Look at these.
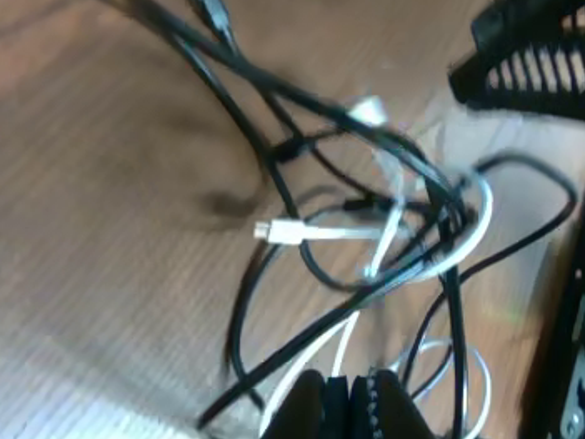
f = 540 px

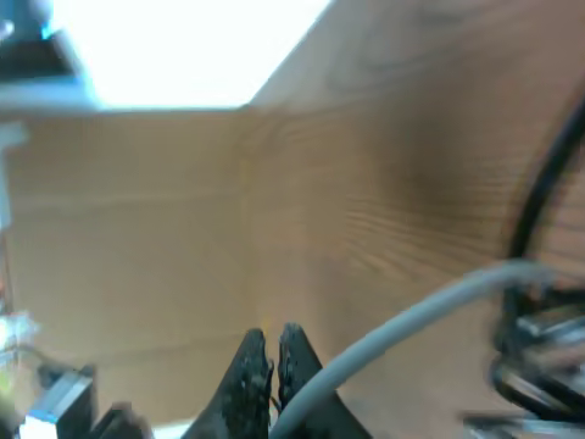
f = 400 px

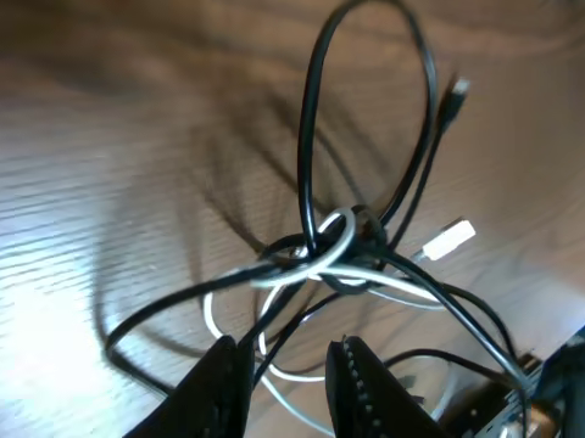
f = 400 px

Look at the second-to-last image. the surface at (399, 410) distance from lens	18 in
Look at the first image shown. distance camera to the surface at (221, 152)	10 in
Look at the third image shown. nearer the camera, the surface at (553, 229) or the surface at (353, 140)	The surface at (353, 140)
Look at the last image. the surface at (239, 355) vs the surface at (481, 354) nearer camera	The surface at (239, 355)
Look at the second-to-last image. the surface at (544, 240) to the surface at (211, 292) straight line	34 in
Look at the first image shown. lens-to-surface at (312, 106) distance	11 in
